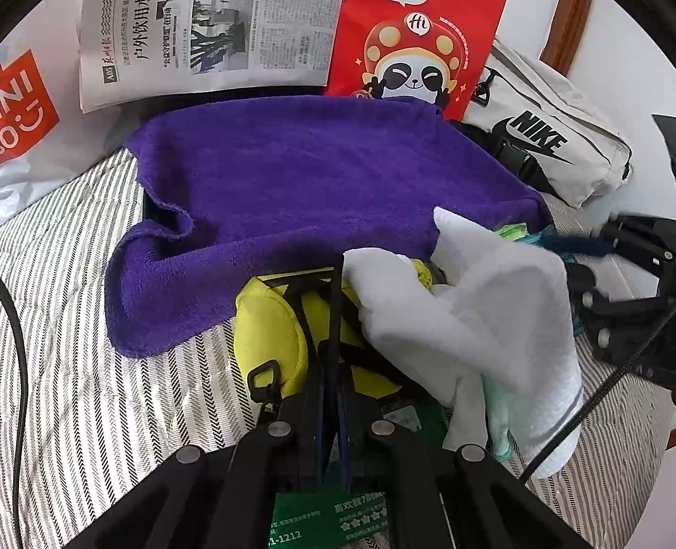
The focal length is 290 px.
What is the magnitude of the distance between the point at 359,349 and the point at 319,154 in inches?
7.73

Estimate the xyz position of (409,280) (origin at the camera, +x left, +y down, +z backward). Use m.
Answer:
(-0.029, 0.002, -0.115)

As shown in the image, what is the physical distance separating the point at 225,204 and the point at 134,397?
0.137 meters

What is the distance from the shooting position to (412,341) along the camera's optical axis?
0.103 meters

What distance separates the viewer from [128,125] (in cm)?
22.5

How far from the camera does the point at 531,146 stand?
34.4cm

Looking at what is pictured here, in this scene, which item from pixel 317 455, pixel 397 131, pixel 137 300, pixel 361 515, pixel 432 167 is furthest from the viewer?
pixel 397 131

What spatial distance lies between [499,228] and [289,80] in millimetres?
260

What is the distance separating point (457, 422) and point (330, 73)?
354 mm

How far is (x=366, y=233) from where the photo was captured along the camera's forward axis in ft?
0.499

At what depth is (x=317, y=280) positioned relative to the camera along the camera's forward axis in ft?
0.437

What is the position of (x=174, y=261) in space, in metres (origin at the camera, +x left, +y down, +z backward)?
(0.072, -0.007, -0.114)

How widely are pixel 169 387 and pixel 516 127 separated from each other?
50.4cm

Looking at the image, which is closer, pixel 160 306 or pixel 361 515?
pixel 361 515

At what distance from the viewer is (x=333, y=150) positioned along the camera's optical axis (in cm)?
26.2

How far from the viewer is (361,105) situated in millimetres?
299

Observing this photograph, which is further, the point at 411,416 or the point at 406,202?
the point at 406,202

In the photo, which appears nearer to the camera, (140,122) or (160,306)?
(160,306)

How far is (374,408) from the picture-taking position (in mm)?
86

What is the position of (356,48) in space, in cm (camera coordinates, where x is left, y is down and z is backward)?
(-2.4, -26.5, -26.3)

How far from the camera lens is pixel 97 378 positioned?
0.105 metres

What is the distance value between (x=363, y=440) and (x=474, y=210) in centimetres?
17.6

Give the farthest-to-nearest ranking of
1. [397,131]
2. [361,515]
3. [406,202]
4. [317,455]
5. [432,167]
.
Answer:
[397,131], [432,167], [406,202], [361,515], [317,455]
